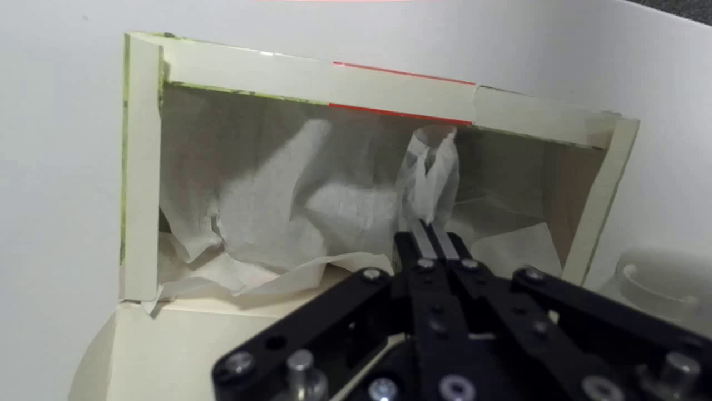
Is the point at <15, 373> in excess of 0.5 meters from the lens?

No.

